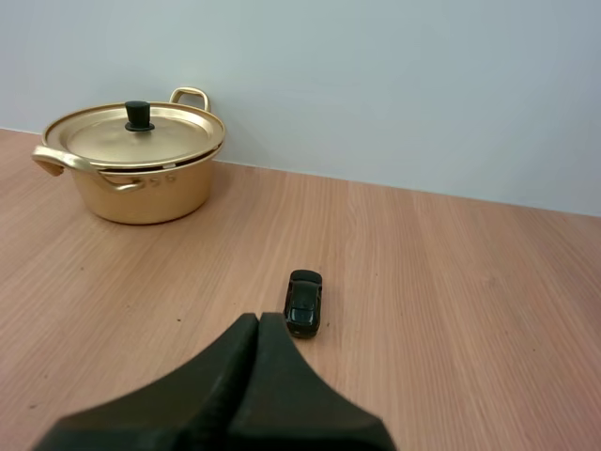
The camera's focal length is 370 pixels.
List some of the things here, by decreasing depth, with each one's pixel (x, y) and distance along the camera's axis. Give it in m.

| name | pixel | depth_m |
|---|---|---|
| gold metal pot | [138, 163] | 0.306 |
| black toy car | [302, 308] | 0.263 |

